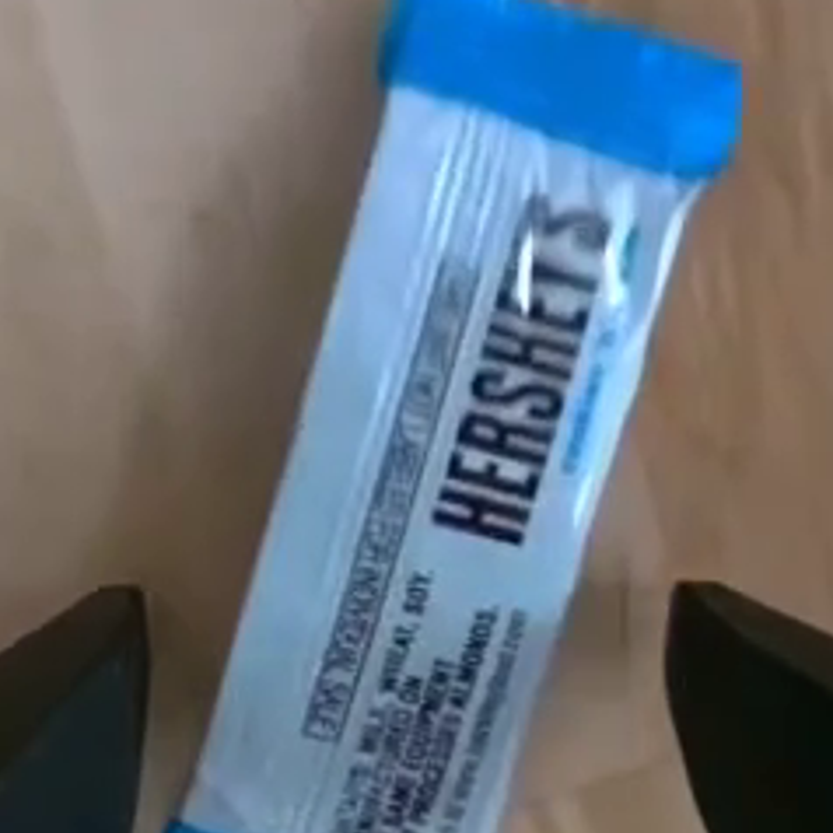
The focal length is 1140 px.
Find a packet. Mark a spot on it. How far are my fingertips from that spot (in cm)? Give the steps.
Where the fingertips would meet: pixel (428, 631), depth ≈ 10.9 cm
Packet: pixel (554, 145), depth ≈ 9.7 cm
Ahead = object depth - fingertip depth = 9.7 - 10.9 = -1.2 cm
Right of the fingertips ≈ 1.0 cm
Down from the fingertips ≈ -4.4 cm
Total distance = √(ahead² + right² + down²) = √((-1.2)² + 1.0² + (-4.4)²) = 4.7 cm
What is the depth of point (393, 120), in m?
0.098
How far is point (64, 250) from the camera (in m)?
0.112
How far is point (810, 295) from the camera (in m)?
0.112
